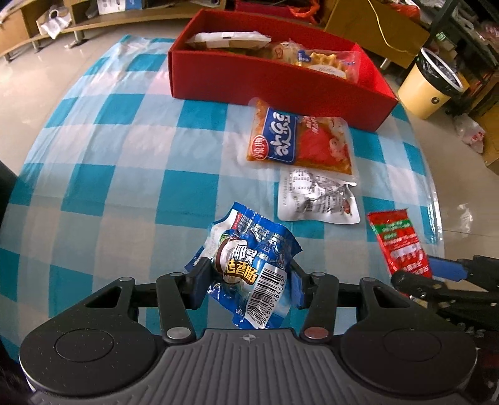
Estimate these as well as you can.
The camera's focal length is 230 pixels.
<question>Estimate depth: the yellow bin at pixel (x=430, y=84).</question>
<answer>Somewhere near 0.624m.</answer>
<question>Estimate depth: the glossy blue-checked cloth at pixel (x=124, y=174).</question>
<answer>Somewhere near 0.209m.</answer>
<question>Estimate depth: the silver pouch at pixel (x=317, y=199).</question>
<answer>Somewhere near 0.227m.</answer>
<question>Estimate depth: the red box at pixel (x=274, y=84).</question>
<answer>Somewhere near 0.234m.</answer>
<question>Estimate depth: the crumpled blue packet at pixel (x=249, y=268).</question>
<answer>Somewhere near 0.129m.</answer>
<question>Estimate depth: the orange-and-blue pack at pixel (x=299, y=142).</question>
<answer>Somewhere near 0.229m.</answer>
